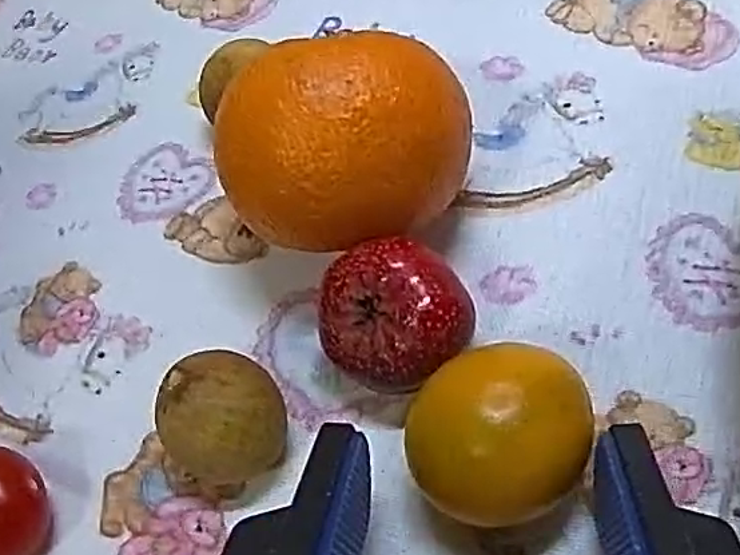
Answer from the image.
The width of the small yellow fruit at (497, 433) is 3 cm.
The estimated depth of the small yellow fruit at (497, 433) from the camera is 12 cm.
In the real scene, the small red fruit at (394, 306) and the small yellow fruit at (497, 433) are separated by 3 cm, point to point.
